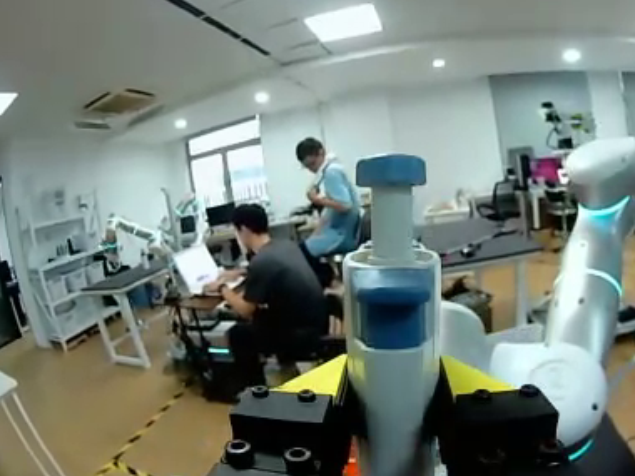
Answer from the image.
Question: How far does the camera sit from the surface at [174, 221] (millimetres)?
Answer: 3029 mm

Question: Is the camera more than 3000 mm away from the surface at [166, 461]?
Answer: no

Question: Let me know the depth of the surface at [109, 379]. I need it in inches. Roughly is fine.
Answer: 101 in

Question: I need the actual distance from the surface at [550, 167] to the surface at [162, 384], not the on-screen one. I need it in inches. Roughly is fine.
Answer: 215 in

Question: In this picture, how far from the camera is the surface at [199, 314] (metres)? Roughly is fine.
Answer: 2.95 m

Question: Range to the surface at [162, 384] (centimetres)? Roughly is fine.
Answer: 243 cm

